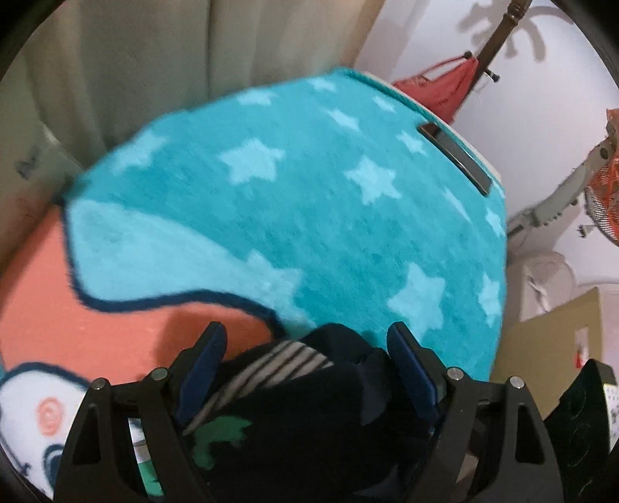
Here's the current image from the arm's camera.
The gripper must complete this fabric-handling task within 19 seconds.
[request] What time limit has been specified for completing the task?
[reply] The specified time limit is 19 seconds.
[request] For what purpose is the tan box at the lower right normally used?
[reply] It is normally used for storing or transporting items.
[request] Tell me if the point near (309, 402) is farther away than the dark flat phone-like bar near (455, 156). Reply YES or NO.
[reply] NO
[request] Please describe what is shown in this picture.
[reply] A black gripper is positioned at a dark piece of fabric with striped and green areas, on a colourful surface covered in turquoise cloth with pale stars, where a dark, flat, phone-like bar lies near the far edge.
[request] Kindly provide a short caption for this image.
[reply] A gripper reaches for dark fabric on a star-patterned cloth.
